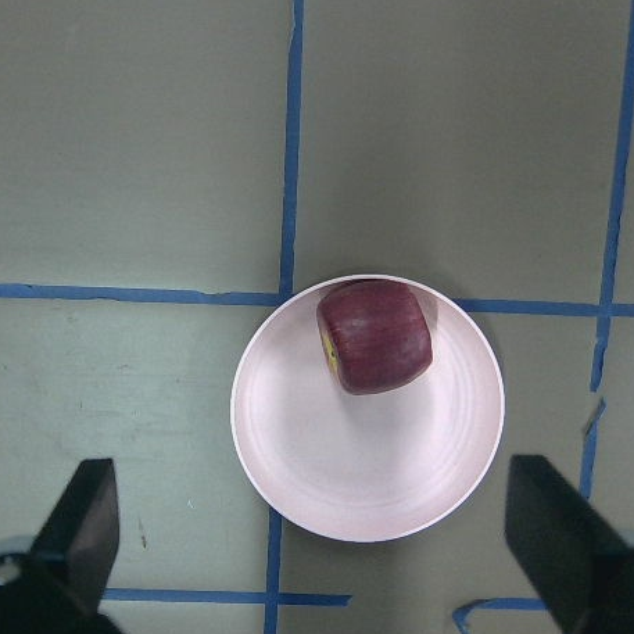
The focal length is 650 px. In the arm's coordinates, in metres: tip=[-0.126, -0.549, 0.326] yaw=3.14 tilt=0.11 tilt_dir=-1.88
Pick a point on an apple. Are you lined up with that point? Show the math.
Apple: pixel (371, 322)
Where the gripper would land: (276, 325)
Error right in the picture ≈ 0.059 m
Error up in the picture ≈ 0.008 m
Picture right, in the arm's axes = (cos(yaw), sin(yaw)) = (cos(3.14), sin(3.14)) = (-1.000, 0.002)
Picture up, in the arm's axes = (-sin(yaw), cos(yaw)) = (-0.002, -1.000)
Move = error right × picture right + error up × picture up = 0.059 × (-1.000, 0.002) + 0.008 × (-0.002, -1.000) = (-0.059, -0.008) m
Goal = tip + move = (-0.126, -0.549) + (-0.059, -0.008) = (-0.185, -0.557) m
Distance to move = √((-0.059)² + (-0.008)²) = 0.060 m
Lined up (within 0.02 m)? 0.060 ≥ 0.02, so no
